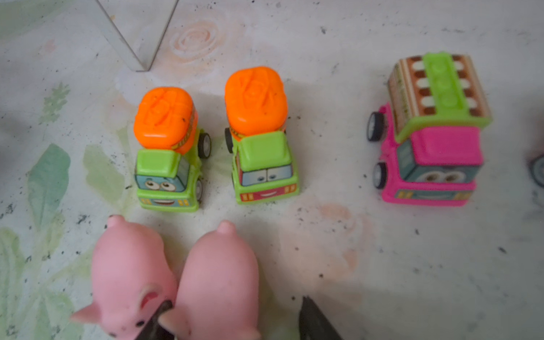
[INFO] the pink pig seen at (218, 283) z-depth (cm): 8
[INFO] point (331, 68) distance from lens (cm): 15
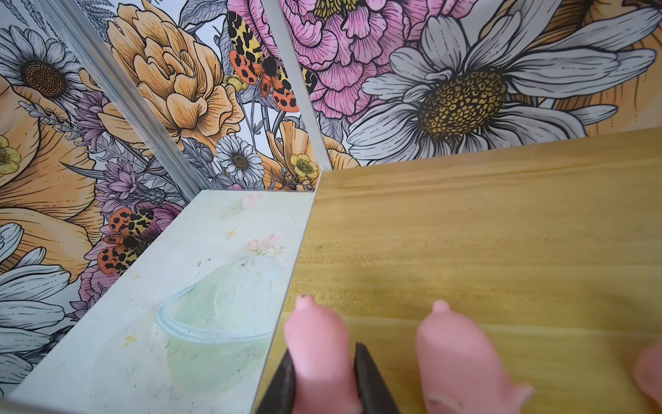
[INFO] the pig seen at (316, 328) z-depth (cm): 8
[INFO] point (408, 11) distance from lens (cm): 30
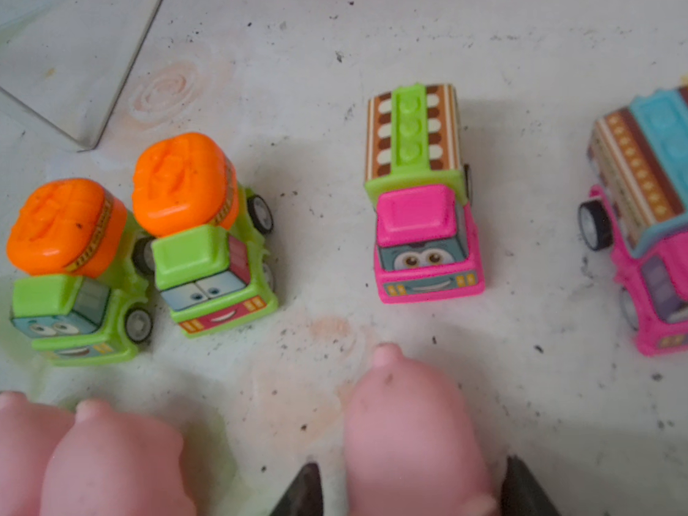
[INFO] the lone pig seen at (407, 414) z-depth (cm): 9
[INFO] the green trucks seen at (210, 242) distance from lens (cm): 12
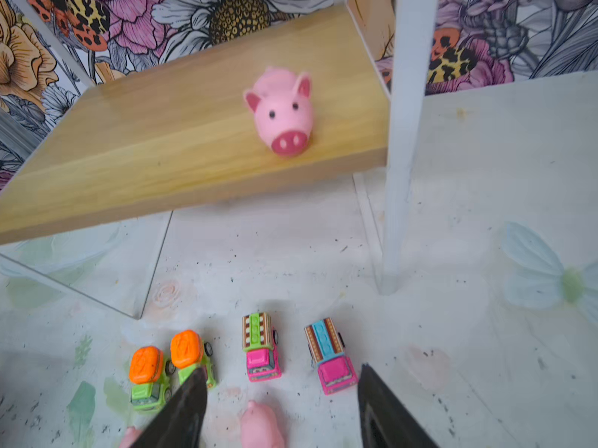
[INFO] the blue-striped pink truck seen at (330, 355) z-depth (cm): 19
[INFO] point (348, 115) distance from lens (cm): 14
